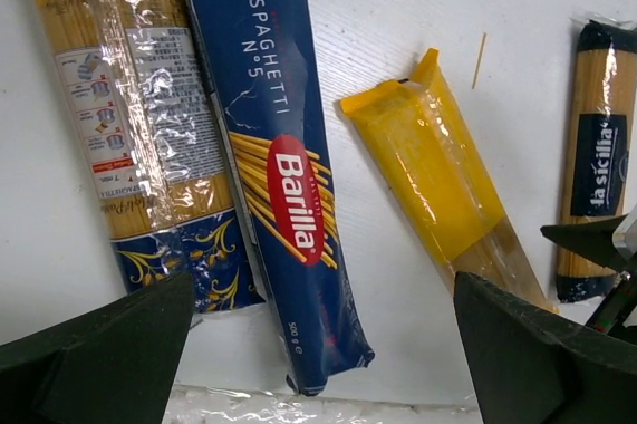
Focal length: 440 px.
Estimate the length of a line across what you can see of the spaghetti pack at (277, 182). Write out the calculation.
True size ≈ 6.1 cm
Endpoints: (238, 192), (329, 170)
Size in the image = √((329 − 238)² + (192 − 170)²) = 94 px
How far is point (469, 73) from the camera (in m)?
0.379
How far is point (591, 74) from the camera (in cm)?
42.2
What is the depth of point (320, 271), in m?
0.289
